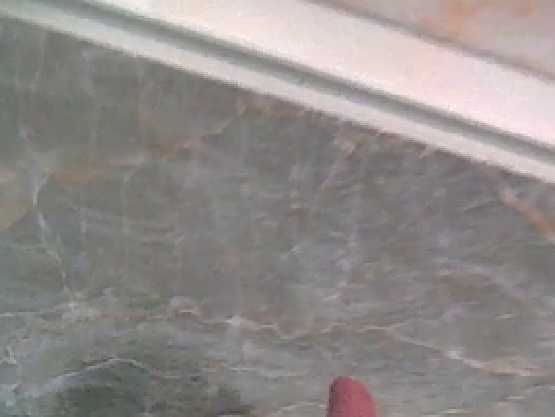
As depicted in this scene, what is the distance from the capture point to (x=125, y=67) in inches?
7.53

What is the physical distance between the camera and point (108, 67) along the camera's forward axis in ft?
0.625

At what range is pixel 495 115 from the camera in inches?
8.28

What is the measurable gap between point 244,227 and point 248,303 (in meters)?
0.018

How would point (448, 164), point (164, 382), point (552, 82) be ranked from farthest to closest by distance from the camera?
1. point (552, 82)
2. point (448, 164)
3. point (164, 382)

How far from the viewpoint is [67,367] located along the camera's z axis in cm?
17.3

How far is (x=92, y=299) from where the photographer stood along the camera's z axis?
177 millimetres

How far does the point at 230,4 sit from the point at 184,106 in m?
0.033

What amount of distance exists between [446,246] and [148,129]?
80 mm

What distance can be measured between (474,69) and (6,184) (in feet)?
0.425

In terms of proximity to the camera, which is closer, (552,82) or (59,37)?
(59,37)

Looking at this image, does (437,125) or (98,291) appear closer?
(98,291)

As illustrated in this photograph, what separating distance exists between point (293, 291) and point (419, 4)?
8.9 cm

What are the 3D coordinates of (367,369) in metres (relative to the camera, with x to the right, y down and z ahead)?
(0.022, 0.039, 0.184)

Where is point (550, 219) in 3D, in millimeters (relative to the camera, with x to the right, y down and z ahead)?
(74, 3, 202)

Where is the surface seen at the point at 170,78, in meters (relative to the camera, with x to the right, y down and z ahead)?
(-0.026, -0.032, 0.192)

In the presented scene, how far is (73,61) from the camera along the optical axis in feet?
0.621

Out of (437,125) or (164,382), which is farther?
(437,125)

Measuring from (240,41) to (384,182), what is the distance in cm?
5.2

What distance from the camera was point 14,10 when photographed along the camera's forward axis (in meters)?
0.190

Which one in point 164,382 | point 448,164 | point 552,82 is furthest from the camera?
point 552,82

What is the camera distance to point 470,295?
0.193 metres

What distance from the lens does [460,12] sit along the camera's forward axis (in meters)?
0.210
